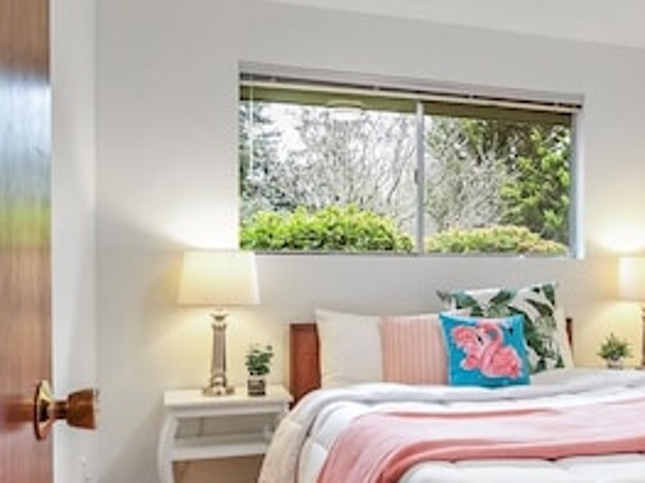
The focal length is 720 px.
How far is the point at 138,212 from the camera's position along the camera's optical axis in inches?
141

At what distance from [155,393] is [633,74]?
3.17m

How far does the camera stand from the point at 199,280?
10.8ft

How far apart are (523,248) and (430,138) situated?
806 mm

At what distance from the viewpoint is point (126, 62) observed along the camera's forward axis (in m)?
3.60

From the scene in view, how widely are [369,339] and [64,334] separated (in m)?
1.37

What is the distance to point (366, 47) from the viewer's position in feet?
12.5

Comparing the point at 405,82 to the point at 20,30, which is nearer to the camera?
the point at 20,30

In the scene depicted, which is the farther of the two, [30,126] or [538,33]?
[538,33]

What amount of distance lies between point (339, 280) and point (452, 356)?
0.79 m

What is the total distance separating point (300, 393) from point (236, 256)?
74 cm

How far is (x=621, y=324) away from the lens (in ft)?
13.0

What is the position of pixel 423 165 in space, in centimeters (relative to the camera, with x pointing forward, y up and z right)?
(395, 40, 57)

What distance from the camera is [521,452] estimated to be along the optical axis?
175 centimetres

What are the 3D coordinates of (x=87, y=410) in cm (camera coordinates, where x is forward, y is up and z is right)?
(90, -20, -27)

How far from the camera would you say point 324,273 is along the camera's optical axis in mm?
3682

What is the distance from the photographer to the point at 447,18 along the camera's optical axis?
3.81 meters

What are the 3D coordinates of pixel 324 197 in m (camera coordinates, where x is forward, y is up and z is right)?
(3.85, 0.22, 0.04)

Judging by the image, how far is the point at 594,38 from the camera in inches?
157

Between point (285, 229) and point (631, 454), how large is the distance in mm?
2300

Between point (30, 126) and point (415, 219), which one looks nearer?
point (30, 126)
